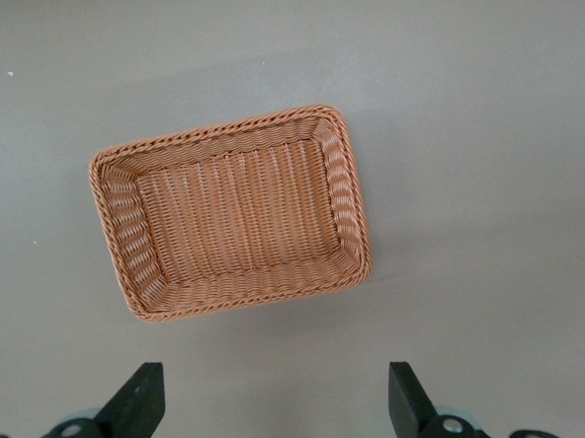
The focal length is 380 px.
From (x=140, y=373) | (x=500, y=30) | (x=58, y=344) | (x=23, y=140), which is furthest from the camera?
(x=58, y=344)

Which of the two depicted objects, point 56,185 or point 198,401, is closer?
point 56,185

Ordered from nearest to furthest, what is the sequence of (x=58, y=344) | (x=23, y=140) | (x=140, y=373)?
(x=140, y=373) < (x=23, y=140) < (x=58, y=344)

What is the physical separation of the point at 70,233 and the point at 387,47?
538 millimetres

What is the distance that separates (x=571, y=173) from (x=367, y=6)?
37.7cm

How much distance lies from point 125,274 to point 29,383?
29.1 centimetres

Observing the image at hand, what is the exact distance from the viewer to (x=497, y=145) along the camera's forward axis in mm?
541

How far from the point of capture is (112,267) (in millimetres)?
590

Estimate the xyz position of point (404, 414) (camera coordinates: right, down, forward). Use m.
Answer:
(0.037, 0.065, 0.123)

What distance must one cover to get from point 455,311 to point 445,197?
0.177m

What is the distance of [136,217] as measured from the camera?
564mm

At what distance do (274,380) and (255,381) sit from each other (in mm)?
30

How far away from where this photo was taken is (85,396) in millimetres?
623

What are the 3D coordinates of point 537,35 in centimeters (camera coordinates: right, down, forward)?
(33.5, -25.3, 51.8)

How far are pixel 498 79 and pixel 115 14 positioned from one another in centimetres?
54.0

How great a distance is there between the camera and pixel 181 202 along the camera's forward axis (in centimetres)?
56.8

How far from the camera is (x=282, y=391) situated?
60.8cm

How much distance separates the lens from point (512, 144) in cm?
54.0

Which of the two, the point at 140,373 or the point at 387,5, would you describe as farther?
the point at 387,5

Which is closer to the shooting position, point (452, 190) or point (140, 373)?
point (140, 373)

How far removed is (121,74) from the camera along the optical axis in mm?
548

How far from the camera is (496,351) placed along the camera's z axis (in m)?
0.585

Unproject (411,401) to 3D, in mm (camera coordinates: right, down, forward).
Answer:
(37, 57, 117)
